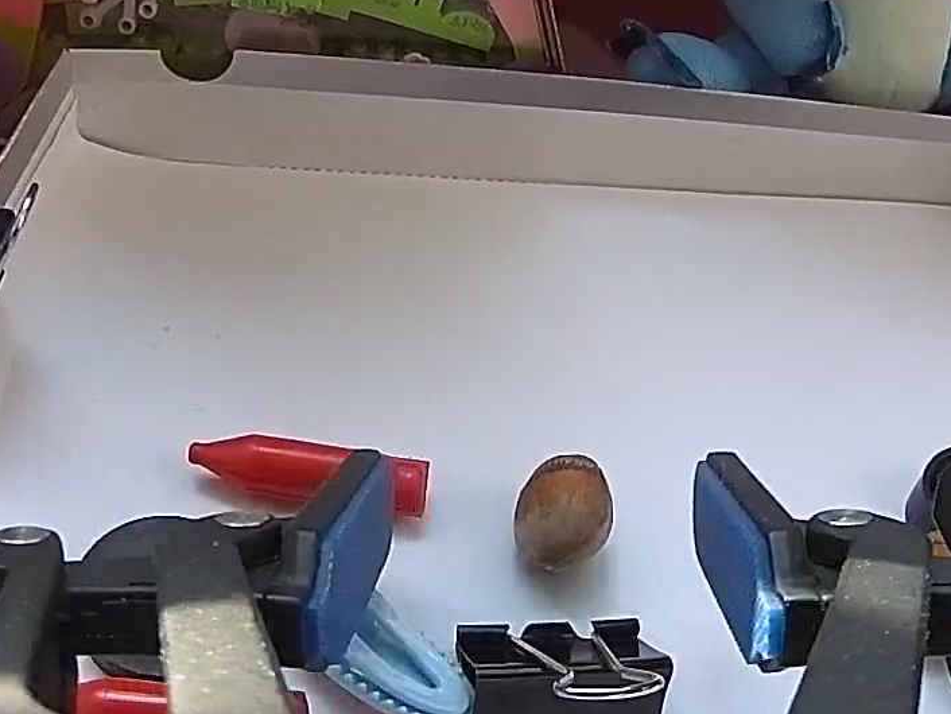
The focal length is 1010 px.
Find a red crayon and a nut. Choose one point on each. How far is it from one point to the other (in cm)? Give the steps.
Red crayon: at (267, 465), depth: about 17.8 cm
Nut: at (566, 508), depth: about 17.5 cm
Offset in the image plane: about 5.6 cm
Depth offset = 17.8 - 17.5 = 0.3 cm
Total distance = sqrt(offset in the image plane^2 + depth offset^2) = sqrt(5.6^2 + 0.3^2) = 5.6 cm
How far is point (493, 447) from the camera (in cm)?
20.5
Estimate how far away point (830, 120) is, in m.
0.285
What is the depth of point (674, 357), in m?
0.235
